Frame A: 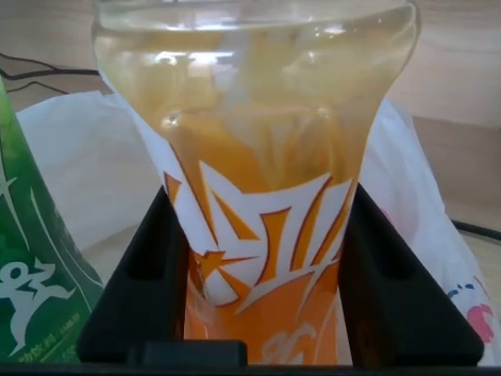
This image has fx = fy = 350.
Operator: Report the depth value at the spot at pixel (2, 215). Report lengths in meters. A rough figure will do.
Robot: 0.11 m
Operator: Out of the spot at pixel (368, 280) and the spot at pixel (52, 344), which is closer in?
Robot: The spot at pixel (368, 280)
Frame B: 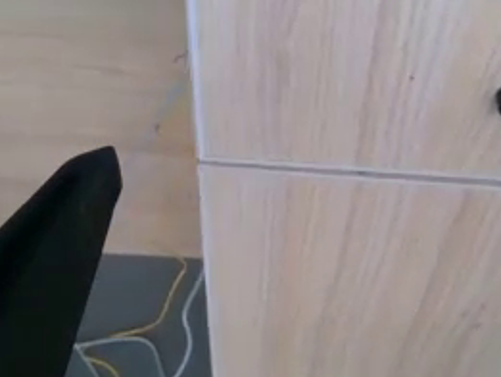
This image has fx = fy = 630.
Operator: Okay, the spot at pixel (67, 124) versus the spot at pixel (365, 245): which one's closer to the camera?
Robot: The spot at pixel (365, 245)
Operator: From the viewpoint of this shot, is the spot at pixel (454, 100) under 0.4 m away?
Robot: Yes
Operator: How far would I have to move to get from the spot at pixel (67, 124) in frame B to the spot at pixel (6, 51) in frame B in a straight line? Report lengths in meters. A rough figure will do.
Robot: 0.14 m
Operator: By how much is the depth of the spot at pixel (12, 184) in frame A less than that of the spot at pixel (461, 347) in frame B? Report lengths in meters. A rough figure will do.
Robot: 0.40 m
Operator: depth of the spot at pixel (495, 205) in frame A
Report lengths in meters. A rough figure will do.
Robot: 0.27 m
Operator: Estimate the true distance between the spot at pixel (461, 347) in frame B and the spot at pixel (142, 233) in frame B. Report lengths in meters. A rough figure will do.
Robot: 0.80 m
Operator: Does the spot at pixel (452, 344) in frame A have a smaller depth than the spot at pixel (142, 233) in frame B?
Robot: Yes
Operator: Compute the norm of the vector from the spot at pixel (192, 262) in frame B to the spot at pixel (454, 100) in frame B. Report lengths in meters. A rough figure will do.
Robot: 0.98 m
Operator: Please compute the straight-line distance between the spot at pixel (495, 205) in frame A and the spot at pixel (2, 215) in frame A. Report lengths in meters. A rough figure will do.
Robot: 0.31 m
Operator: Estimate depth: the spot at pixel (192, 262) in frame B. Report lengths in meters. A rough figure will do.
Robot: 1.26 m
